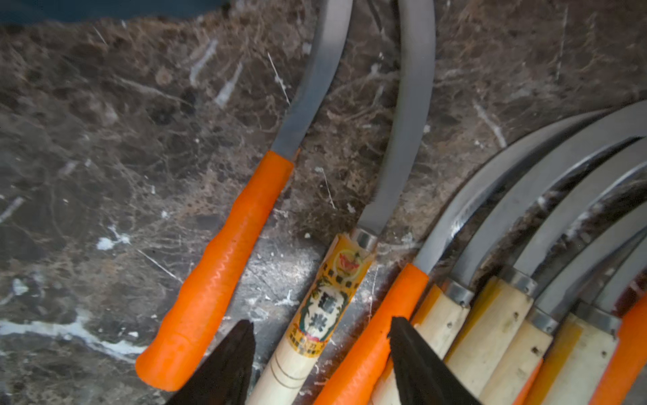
Operator question: is the orange sickle handle at <167, 363> to the gripper's left in this view?
(a) No (b) Yes
Answer: b
What's the forward offset of the orange sickle handle at <167, 363> from the fingertips along the tool axis (cm)?
Answer: 1.1 cm
The orange sickle handle at <167, 363> relative to the end effector axis, up/down, as seen from the wrist camera?
(a) up by 4.2 cm (b) down by 4.2 cm
Answer: b
